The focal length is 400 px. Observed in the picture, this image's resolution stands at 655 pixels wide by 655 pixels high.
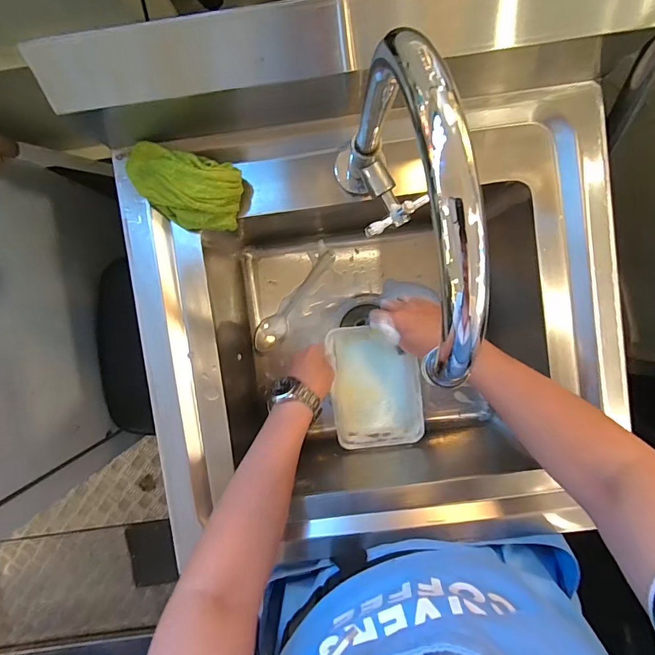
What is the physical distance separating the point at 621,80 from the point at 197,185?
1.379 feet

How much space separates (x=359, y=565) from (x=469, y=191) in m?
0.37

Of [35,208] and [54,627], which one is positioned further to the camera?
[54,627]

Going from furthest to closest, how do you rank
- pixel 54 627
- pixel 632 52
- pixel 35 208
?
1. pixel 54 627
2. pixel 35 208
3. pixel 632 52

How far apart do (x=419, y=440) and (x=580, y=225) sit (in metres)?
0.33

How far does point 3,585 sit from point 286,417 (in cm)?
149.3

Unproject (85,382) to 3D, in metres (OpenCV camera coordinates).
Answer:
(-0.470, 0.107, 0.785)

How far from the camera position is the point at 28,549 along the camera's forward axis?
51.33 inches

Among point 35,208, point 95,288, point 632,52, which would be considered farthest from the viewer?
point 95,288

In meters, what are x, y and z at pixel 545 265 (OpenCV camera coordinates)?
(0.229, -0.065, 0.425)

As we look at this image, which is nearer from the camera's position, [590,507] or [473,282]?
[473,282]

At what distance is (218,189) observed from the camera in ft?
1.28

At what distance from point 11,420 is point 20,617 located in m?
1.19

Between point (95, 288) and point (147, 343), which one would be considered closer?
point (147, 343)

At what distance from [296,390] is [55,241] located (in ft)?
1.86

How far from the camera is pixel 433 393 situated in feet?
2.07

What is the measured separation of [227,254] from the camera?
535mm

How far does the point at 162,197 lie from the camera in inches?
15.62

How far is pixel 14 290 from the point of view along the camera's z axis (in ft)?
2.02

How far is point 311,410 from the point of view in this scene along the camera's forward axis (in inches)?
17.51

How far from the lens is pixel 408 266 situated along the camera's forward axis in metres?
0.62

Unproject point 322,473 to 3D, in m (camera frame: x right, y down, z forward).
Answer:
(-0.008, 0.228, 0.633)

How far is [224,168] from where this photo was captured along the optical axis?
1.264 feet
